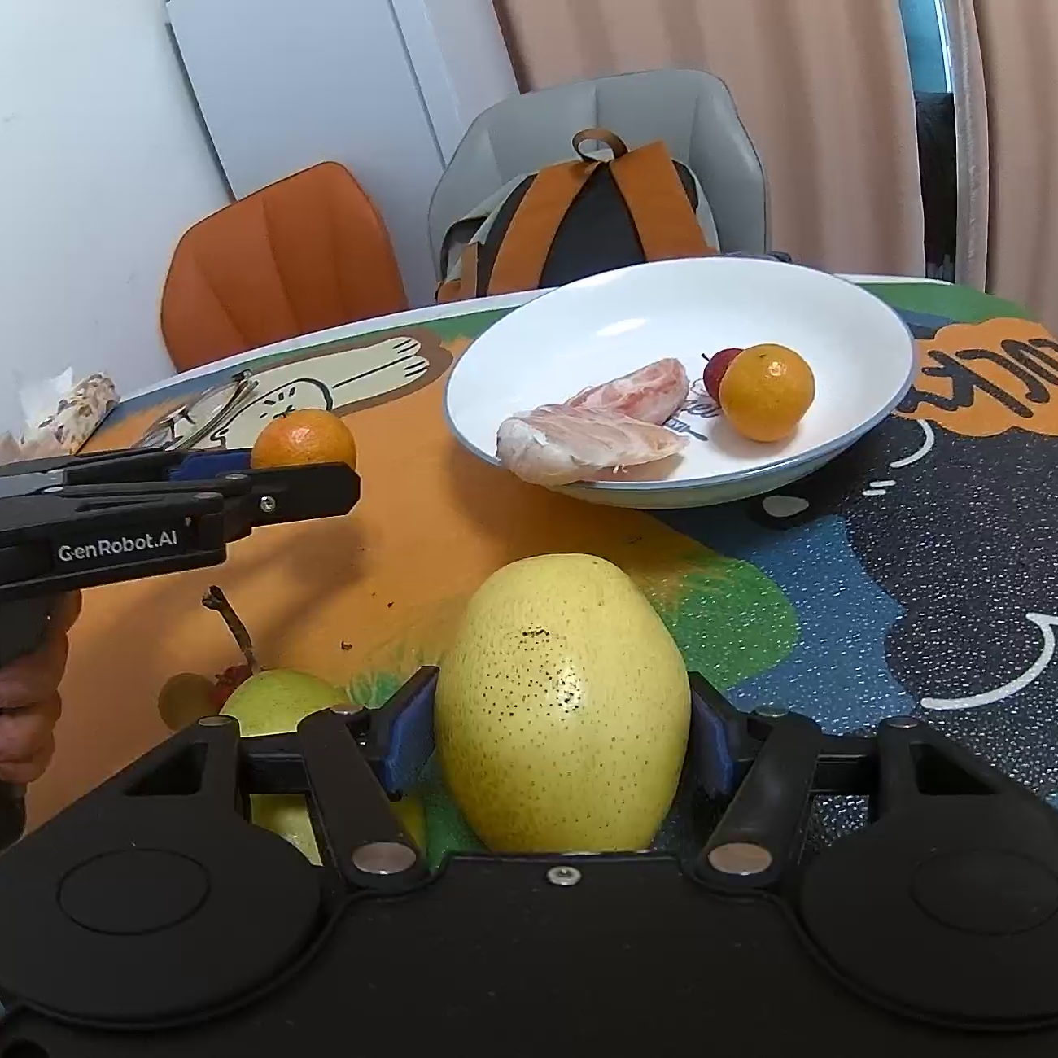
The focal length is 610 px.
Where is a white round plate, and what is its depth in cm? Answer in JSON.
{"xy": [588, 332], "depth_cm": 31.4}
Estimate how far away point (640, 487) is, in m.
0.181
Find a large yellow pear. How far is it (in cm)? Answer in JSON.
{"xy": [561, 721], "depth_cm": 10.3}
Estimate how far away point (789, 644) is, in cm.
17.5
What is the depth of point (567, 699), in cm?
10.4
